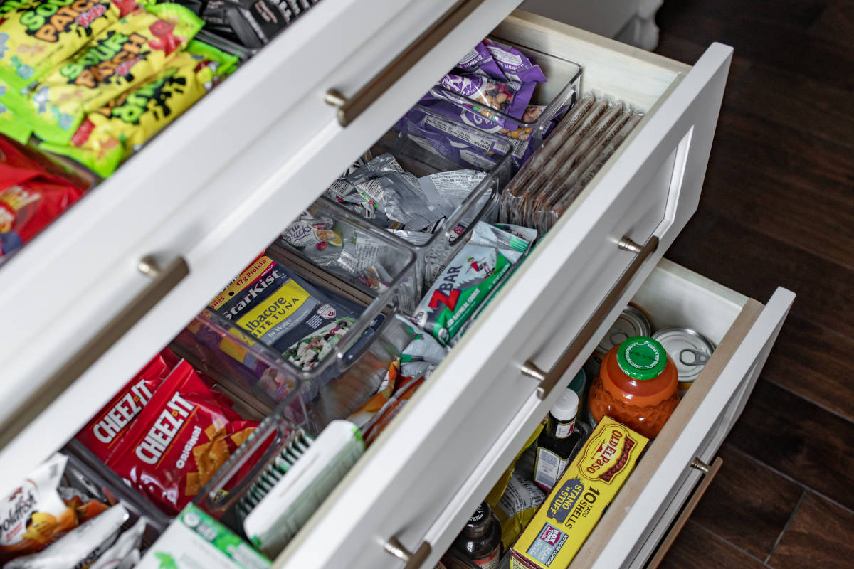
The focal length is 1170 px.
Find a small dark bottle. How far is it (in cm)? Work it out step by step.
Pixel: (559, 441)
Opposite edges: (544, 490), (573, 390)
Apparent size = sqrt((573 - 544)^2 + (490 - 390)^2) = 104 px
Real size: about 11.4 cm
Depth = focal length * real size / apparent size = 1170 * 11.4 / 104 = 128.2 cm
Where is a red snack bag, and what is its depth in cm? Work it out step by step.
Pixel: (178, 440)
Opposite edges: (141, 491), (216, 394)
Apparent size = sqrt((216 - 141)^2 + (491 - 394)^2) = 123 px
Real size: about 11.4 cm
Depth = focal length * real size / apparent size = 1170 * 11.4 / 123 = 108.4 cm
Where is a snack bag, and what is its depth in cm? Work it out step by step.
Pixel: (145, 108)
Opposite edges: (72, 158), (227, 54)
Apparent size = sqrt((227 - 72)^2 + (158 - 54)^2) = 187 px
Real size: about 13.7 cm
Depth = focal length * real size / apparent size = 1170 * 13.7 / 187 = 85.7 cm
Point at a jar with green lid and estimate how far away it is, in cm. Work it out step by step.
Pixel: (635, 386)
Opposite edges: (629, 427), (643, 336)
Apparent size = sqrt((643 - 629)^2 + (427 - 336)^2) = 92 px
Real size: about 9.9 cm
Depth = focal length * real size / apparent size = 1170 * 9.9 / 92 = 125.9 cm
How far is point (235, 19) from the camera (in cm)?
90.4
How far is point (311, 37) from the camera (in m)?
0.871
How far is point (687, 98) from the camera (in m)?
1.092
